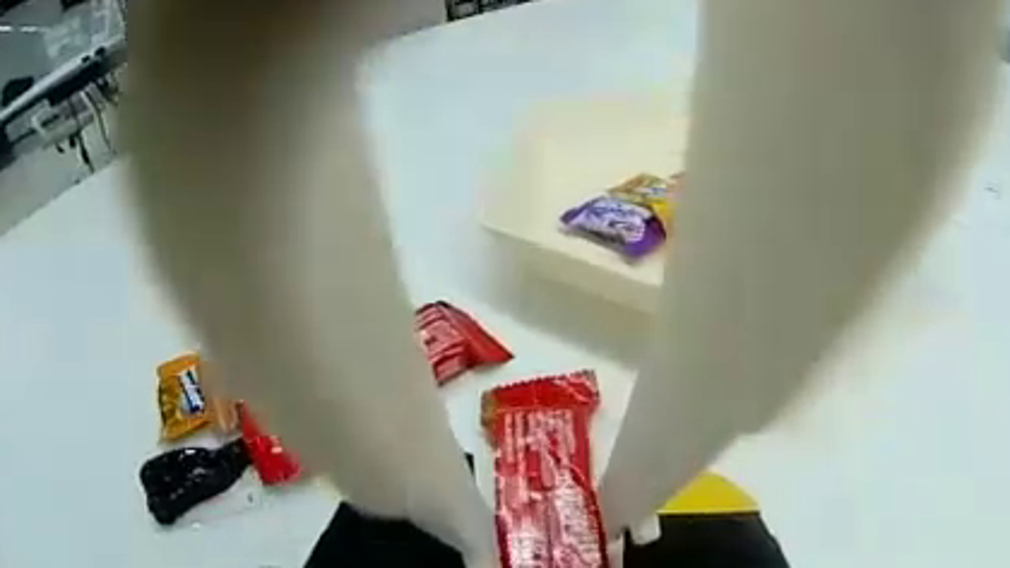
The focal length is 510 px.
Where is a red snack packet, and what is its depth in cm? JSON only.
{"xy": [455, 345], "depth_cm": 17.5}
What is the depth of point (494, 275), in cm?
22.6
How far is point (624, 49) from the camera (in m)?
0.536
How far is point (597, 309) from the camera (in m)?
0.201
